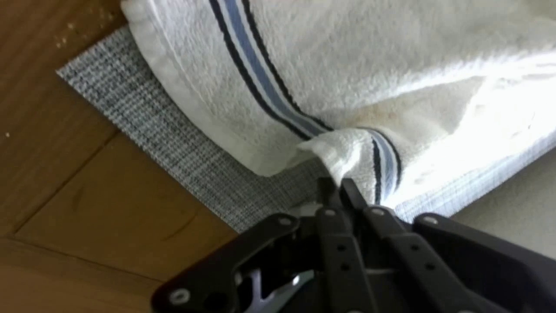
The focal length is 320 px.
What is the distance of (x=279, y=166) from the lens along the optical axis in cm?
20.7

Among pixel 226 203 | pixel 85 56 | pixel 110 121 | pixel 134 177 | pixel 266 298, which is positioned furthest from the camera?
pixel 226 203

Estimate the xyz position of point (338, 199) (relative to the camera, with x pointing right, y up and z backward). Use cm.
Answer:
(2.7, -1.9, -14.6)

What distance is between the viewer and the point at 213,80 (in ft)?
0.526

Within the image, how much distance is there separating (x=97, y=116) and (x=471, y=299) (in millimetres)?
163

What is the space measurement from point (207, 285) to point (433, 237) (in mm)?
81

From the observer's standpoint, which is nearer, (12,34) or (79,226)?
(12,34)

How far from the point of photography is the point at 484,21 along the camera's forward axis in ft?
0.592

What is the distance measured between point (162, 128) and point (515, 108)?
0.921ft

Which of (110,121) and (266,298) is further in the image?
(110,121)

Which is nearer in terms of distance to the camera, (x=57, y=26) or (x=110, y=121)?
(x=57, y=26)

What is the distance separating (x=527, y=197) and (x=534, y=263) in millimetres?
402

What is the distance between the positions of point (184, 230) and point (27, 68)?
130 millimetres

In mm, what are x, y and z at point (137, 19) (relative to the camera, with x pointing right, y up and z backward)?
(-60, 58, -133)

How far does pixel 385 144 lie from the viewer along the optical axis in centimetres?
17.5

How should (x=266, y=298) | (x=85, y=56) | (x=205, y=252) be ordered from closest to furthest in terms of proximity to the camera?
(x=266, y=298) → (x=85, y=56) → (x=205, y=252)

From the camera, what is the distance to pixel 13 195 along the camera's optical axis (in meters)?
0.161

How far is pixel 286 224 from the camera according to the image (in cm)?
11.8

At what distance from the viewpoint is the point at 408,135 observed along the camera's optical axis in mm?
185

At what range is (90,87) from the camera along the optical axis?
14.2cm

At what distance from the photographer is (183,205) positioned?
20.7 centimetres

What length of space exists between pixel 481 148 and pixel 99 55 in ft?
0.968

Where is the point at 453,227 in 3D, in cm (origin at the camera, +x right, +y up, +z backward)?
(6.2, -2.5, -11.5)
